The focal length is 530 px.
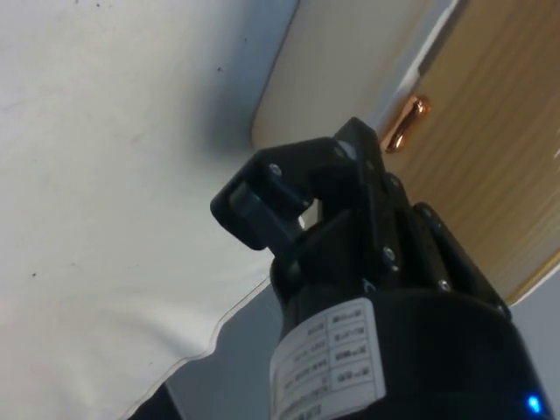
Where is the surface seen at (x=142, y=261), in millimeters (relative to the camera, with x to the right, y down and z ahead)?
(-150, 45, 573)

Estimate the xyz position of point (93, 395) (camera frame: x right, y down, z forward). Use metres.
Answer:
(-0.262, 0.245, 0.745)

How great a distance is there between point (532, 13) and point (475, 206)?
0.429ft

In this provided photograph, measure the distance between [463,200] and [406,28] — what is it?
0.405ft

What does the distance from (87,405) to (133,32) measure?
57.9 centimetres

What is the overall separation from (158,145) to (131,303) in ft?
0.792

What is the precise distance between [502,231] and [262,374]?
1.243 metres

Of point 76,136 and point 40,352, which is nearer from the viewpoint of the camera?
point 76,136

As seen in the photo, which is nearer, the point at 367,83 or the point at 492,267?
the point at 367,83

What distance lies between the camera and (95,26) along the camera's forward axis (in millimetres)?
348

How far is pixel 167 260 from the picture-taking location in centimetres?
60.0

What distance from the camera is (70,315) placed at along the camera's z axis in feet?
1.879

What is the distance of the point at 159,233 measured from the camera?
21.74 inches

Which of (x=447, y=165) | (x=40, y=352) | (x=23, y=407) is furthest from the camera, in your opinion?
(x=23, y=407)

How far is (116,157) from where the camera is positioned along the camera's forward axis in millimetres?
443

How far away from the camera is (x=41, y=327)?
55.8cm

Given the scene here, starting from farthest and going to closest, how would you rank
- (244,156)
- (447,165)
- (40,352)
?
1. (40,352)
2. (244,156)
3. (447,165)

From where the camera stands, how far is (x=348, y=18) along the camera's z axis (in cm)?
37.4

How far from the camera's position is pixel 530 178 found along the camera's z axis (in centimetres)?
35.0

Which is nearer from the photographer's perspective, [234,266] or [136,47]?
[136,47]

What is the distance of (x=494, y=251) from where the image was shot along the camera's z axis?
0.397 meters

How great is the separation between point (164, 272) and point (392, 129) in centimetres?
35.3

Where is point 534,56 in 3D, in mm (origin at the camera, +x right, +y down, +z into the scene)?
(143, -93, 305)
